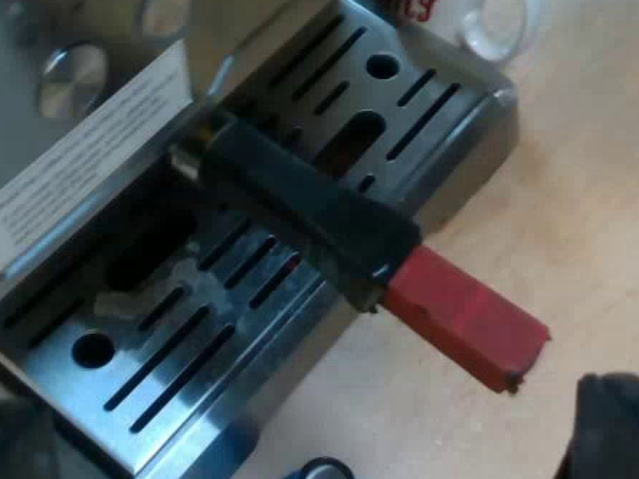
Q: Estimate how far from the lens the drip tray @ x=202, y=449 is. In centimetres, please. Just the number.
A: 37.6
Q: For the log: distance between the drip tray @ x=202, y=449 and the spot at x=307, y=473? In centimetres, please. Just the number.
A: 5.0
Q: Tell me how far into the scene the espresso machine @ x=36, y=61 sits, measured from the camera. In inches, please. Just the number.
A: 7.3
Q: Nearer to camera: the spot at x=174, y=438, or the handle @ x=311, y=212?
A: handle @ x=311, y=212
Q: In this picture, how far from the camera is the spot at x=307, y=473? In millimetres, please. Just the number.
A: 356
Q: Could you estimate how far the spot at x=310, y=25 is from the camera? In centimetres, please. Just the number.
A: 50.2
